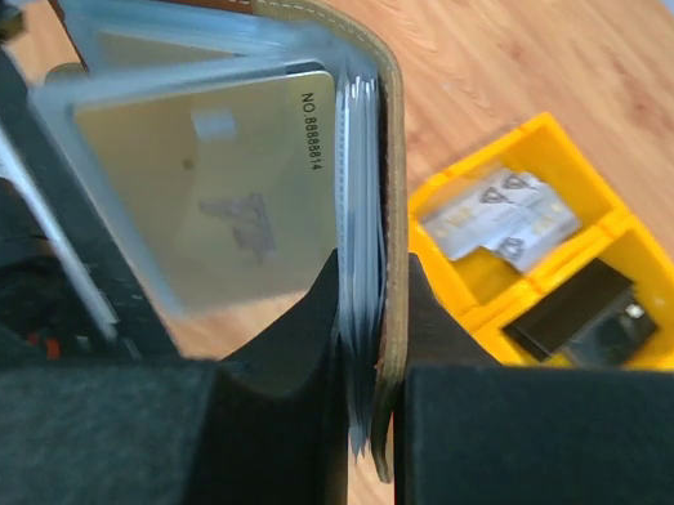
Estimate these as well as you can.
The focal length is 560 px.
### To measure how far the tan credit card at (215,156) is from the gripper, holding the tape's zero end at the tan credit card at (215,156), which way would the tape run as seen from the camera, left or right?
right

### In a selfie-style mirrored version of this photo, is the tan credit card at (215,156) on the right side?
yes

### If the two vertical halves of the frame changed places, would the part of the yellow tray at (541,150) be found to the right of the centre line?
no

